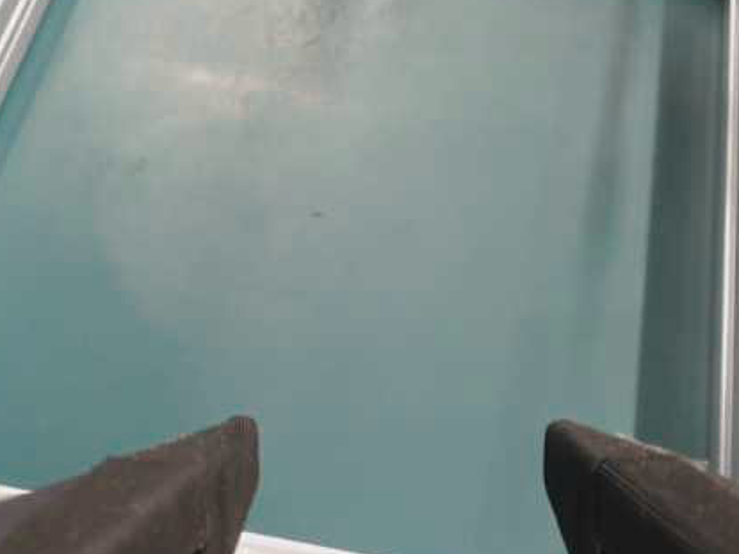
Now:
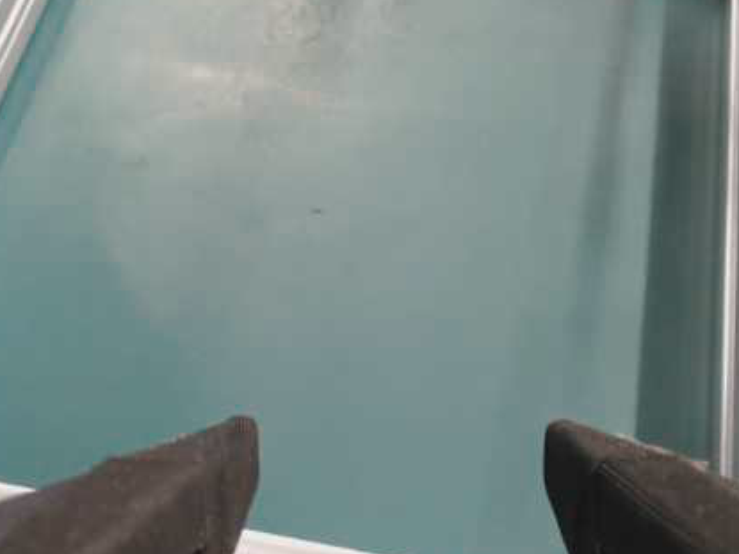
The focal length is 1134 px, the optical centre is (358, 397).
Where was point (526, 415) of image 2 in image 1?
[525, 417]
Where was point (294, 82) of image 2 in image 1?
[294, 85]
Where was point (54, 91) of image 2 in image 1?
[54, 94]
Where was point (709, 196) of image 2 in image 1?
[708, 198]
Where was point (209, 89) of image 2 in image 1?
[209, 92]
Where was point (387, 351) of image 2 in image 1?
[386, 353]
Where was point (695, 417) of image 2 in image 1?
[694, 419]
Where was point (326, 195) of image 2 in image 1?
[326, 197]
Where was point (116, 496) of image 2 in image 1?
on the gripper
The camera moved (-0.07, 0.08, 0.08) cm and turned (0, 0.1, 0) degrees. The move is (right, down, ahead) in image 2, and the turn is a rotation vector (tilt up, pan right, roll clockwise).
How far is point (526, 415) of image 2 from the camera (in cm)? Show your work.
Match in image 1: (525, 417)
Lens distortion: small
Corrected for the turn = (525, 417) rotated by (0, -0.1, 0) degrees = (523, 417)
Shift in x = 523 - 526 = -3 px, too small to triangulate
Depth ~ 33.3 cm
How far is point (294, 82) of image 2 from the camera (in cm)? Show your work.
Match in image 1: (294, 85)
Lens distortion: small
Corrected for the turn = (294, 85) rotated by (0, -0.1, 0) degrees = (292, 85)
Shift in y = 85 - 82 = 3 px, too small to triangulate
Depth ~ 39.0 cm
